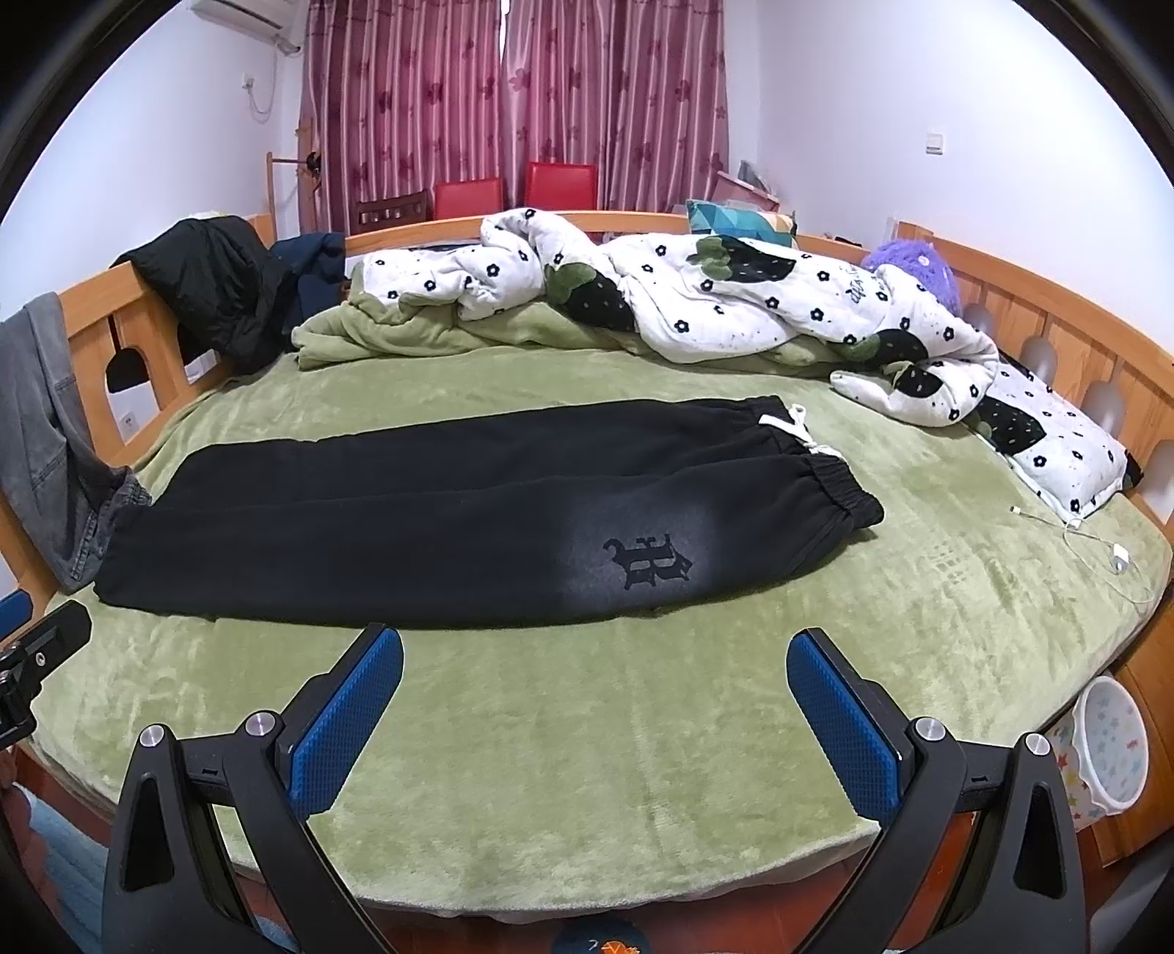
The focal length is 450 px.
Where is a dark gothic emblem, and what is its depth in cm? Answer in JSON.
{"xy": [650, 562], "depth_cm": 37.9}
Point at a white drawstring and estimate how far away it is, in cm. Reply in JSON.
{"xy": [789, 426], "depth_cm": 51.6}
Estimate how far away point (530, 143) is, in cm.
180.6
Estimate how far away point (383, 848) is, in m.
0.195
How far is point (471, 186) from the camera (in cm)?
183.6
